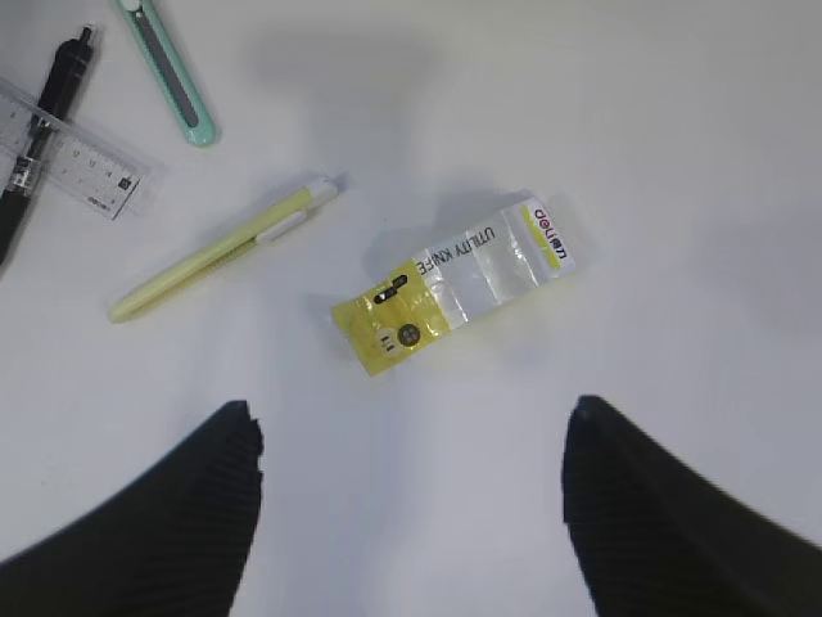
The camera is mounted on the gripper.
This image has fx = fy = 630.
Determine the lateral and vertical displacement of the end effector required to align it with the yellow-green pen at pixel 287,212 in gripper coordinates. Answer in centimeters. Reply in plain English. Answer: The sideways and vertical offset from the gripper's axis to the yellow-green pen at pixel 287,212 is 6 cm to the left and 2 cm down.
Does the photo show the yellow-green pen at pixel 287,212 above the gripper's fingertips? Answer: Yes.
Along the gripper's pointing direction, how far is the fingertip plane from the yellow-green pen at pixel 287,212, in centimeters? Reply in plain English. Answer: To be level with the yellow-green pen at pixel 287,212, the gripper must still advance 20 cm.
